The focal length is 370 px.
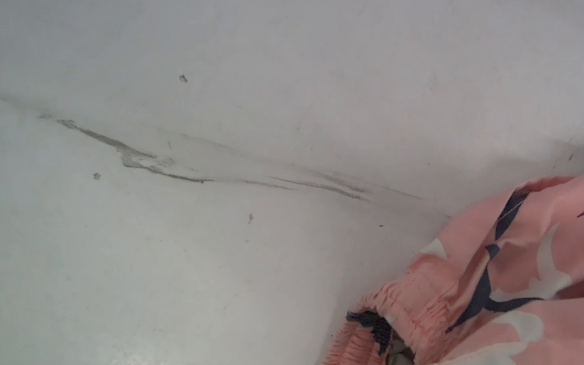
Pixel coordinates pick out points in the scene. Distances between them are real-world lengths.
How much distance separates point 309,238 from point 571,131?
0.447 feet

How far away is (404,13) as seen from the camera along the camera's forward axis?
162 millimetres

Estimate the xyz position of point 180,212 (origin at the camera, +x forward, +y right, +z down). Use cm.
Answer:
(15.8, -4.1, 1.2)

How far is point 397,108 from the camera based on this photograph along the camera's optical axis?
16.1 cm

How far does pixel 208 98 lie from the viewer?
0.523 ft

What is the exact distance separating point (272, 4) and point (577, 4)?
0.14m

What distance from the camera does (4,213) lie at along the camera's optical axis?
0.16m

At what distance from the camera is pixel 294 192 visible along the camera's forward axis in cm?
15.9

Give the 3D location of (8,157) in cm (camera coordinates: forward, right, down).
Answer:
(15.8, -9.6, -0.6)

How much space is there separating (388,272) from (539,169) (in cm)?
8.7

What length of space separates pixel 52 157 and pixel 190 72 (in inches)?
2.22

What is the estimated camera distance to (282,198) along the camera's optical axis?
0.16 metres

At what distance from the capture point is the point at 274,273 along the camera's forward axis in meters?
0.16

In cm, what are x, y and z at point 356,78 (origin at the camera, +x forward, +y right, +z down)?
(16.1, 2.9, -4.1)

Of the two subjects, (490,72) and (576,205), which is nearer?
(576,205)

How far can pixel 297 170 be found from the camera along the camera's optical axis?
15.9 cm

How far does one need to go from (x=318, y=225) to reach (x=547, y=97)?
12.3 centimetres

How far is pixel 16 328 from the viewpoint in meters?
0.16

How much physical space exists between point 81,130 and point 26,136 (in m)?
0.02
